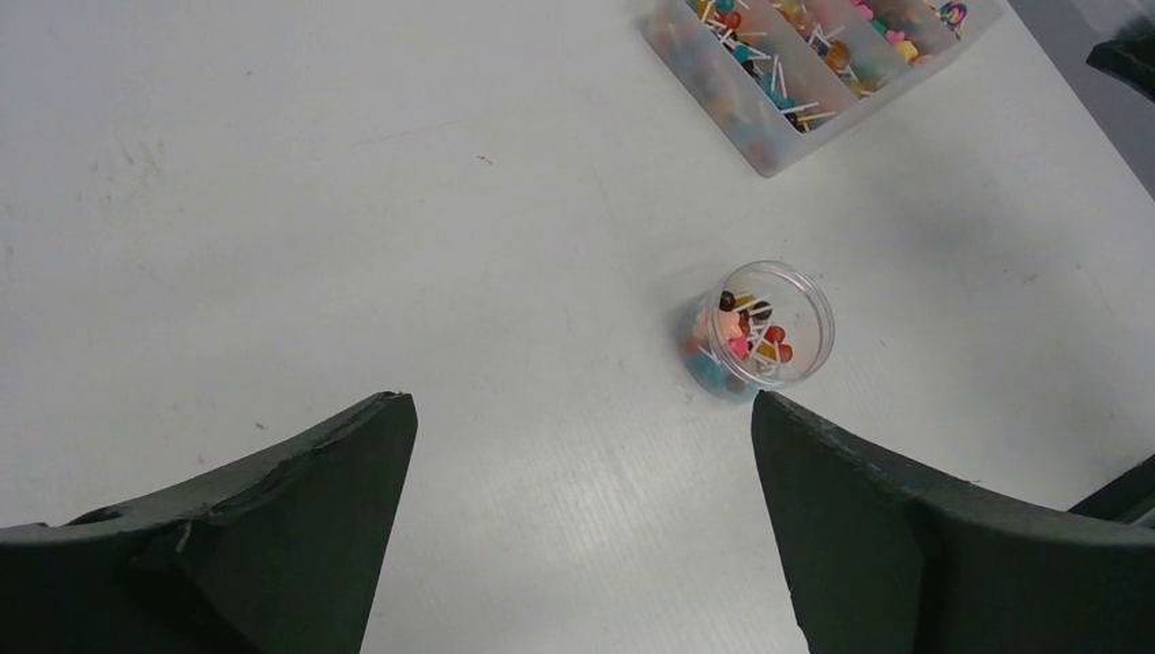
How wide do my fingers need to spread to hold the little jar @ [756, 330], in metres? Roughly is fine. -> 0.10
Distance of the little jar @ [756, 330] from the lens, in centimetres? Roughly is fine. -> 40
